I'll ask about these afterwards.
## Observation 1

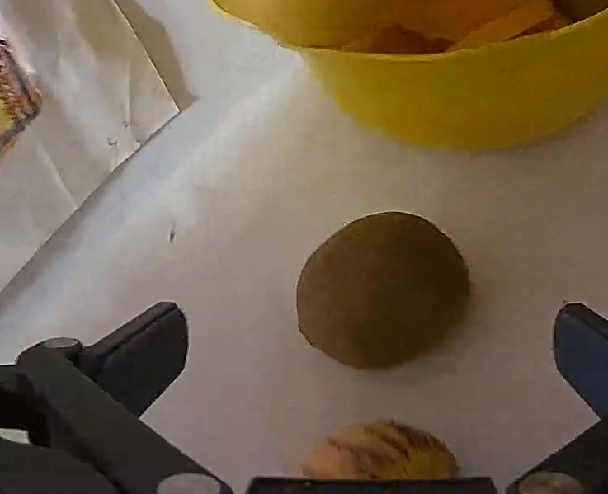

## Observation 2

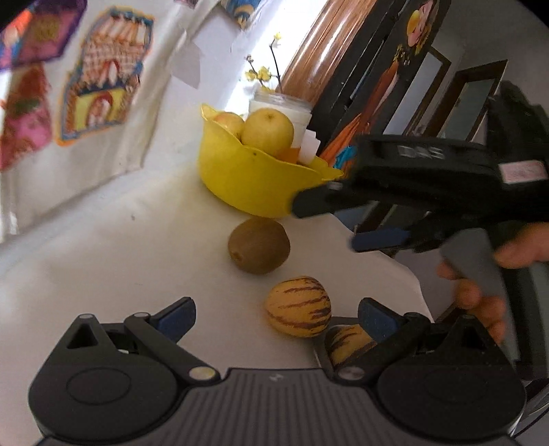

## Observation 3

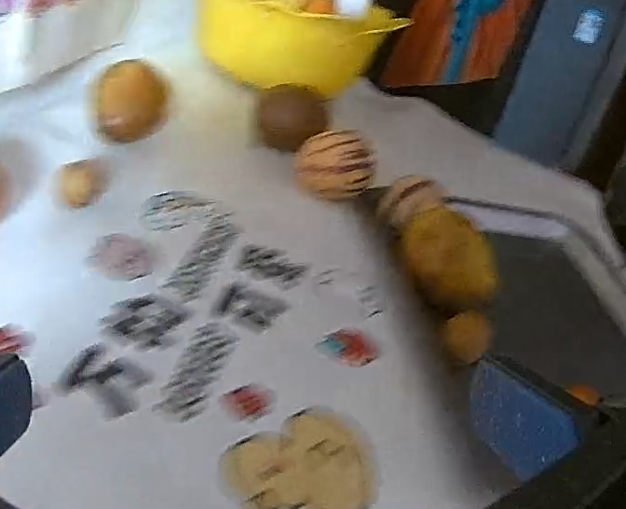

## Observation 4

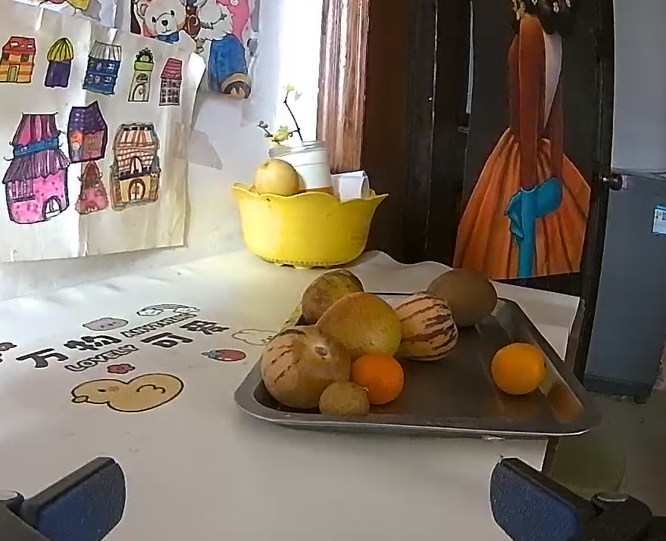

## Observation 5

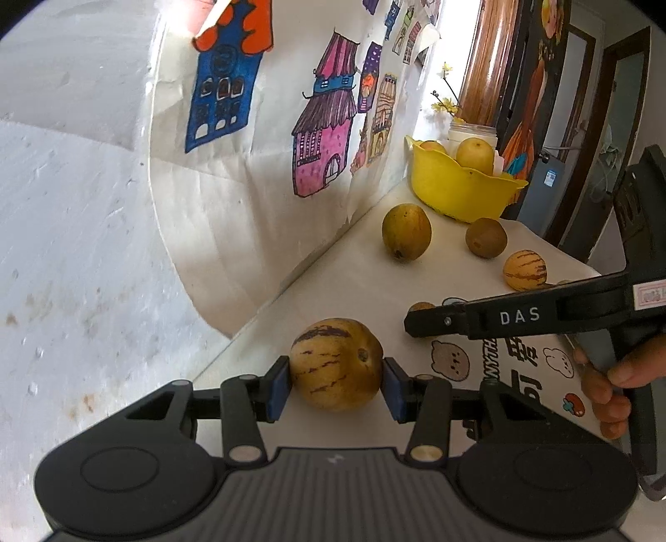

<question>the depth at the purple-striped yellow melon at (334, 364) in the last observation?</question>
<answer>In camera coordinates, the purple-striped yellow melon at (334, 364) in the last observation has a depth of 126 mm.</answer>
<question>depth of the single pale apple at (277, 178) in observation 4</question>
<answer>The z-distance from the camera to the single pale apple at (277, 178) in observation 4 is 670 mm.</answer>
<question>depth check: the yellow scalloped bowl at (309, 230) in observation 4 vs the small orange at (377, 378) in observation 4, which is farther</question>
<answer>From the camera's viewpoint, the farther of the yellow scalloped bowl at (309, 230) in observation 4 and the small orange at (377, 378) in observation 4 is the yellow scalloped bowl.</answer>
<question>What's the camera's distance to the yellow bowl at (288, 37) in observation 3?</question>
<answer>From the lens, the yellow bowl at (288, 37) in observation 3 is about 564 mm away.</answer>
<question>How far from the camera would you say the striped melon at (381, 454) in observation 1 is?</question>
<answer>Judging by eye, the striped melon at (381, 454) in observation 1 is 176 mm from the camera.</answer>
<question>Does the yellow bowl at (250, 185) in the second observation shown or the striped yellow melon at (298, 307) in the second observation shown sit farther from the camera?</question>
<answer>Of the pair the yellow bowl at (250, 185) in the second observation shown and the striped yellow melon at (298, 307) in the second observation shown, the one farther out is the yellow bowl.</answer>
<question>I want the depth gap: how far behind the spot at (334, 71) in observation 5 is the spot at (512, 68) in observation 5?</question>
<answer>The additional distance from the camera to the spot at (512, 68) in observation 5, beyond the spot at (334, 71) in observation 5, is 414 mm.</answer>
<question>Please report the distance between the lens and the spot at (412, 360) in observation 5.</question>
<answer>The depth of the spot at (412, 360) in observation 5 is 201 mm.</answer>
